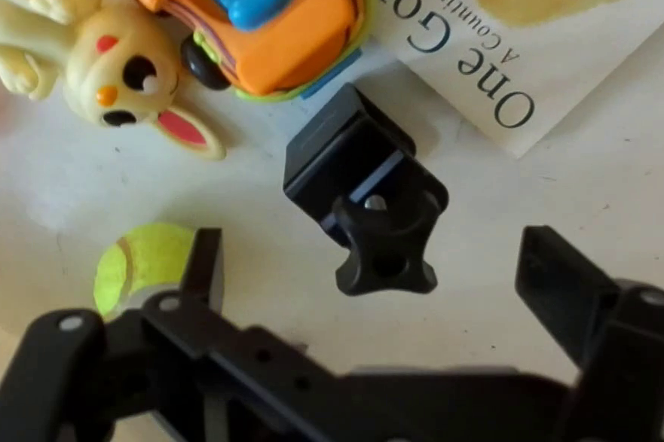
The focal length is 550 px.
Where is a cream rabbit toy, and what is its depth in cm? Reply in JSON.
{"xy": [37, 25], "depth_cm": 22.4}
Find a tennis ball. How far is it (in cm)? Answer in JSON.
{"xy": [141, 269], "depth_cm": 25.3}
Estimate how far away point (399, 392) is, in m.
0.091
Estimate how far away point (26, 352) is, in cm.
9.8
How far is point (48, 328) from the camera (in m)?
0.104
